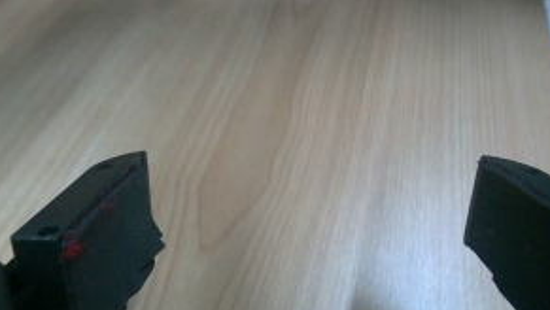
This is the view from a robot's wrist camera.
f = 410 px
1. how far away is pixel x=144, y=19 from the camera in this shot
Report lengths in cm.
about 19.6 centimetres
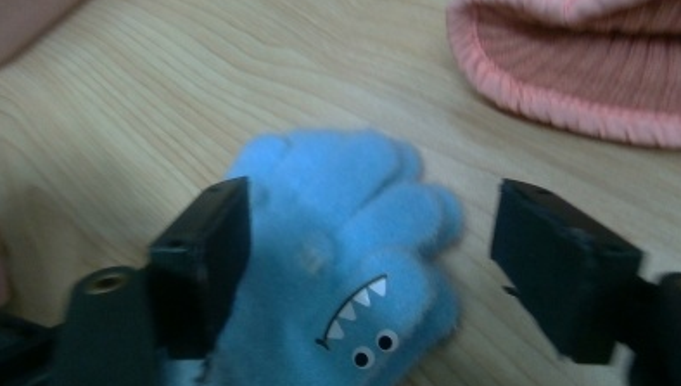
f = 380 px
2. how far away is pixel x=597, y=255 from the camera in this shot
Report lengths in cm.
about 6.3 centimetres
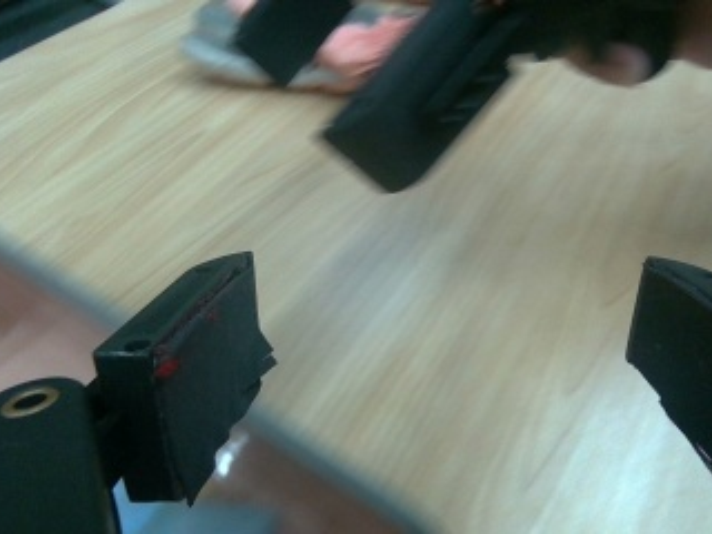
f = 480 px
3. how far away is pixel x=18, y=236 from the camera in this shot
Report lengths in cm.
about 29.8 centimetres
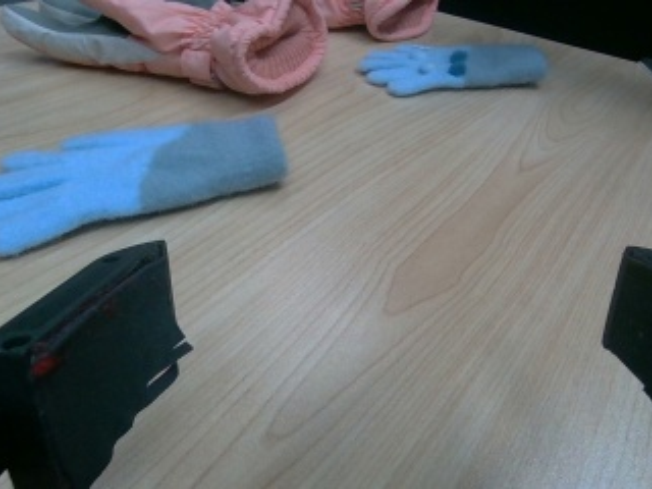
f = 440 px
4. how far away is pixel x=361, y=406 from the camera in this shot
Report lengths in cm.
about 13.2 centimetres
